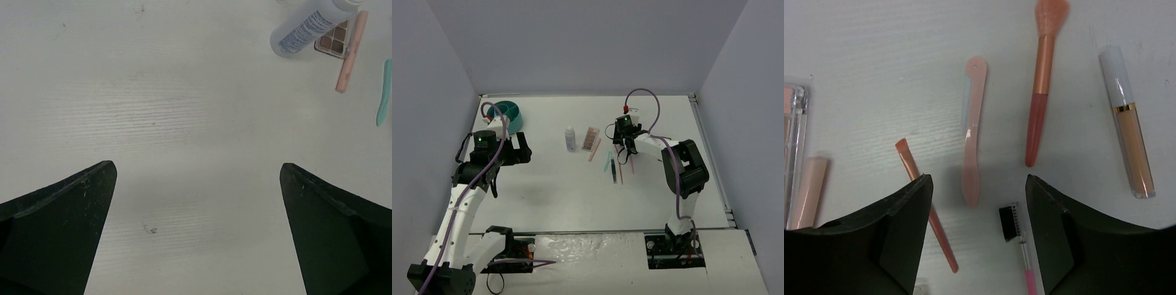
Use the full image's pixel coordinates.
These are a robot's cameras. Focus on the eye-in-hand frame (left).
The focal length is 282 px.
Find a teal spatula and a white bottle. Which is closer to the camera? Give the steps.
Teal spatula: at (385, 91), depth ≈ 41.9 cm
White bottle: at (319, 13), depth ≈ 28.2 cm
Compare the depths: 28.2 < 41.9
Closer: white bottle
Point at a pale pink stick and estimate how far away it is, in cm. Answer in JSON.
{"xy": [351, 52], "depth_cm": 40.3}
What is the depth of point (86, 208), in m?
0.115
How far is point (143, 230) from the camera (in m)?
0.339
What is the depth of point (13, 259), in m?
0.073
